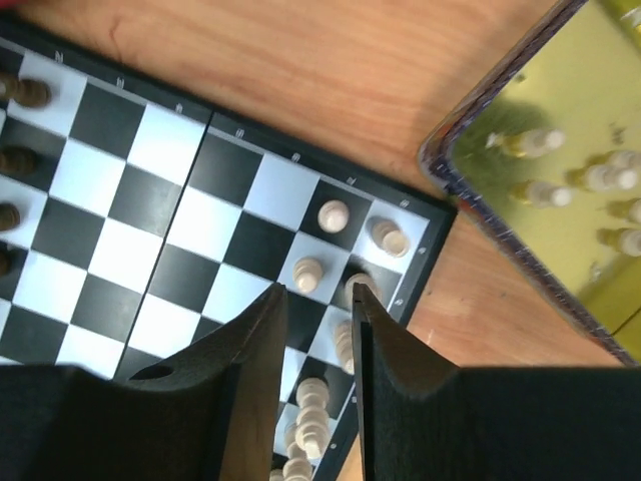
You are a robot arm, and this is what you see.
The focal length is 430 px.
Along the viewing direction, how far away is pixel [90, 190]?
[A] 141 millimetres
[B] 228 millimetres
B
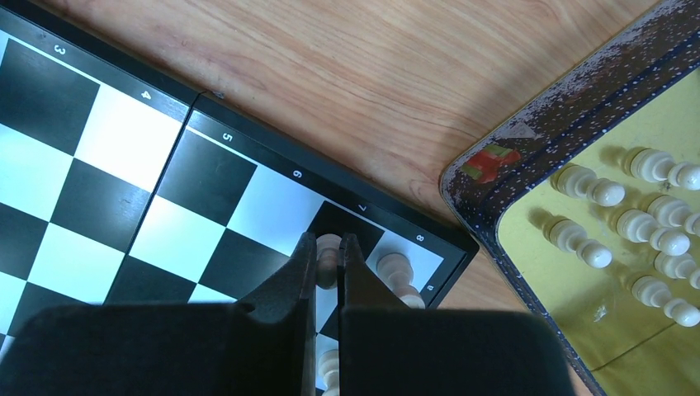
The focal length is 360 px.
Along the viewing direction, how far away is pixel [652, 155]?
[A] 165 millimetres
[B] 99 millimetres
A
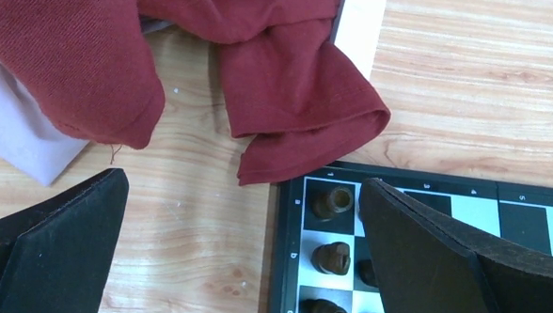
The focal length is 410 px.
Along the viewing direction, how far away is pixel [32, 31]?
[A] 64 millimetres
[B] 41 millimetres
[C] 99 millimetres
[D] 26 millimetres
C
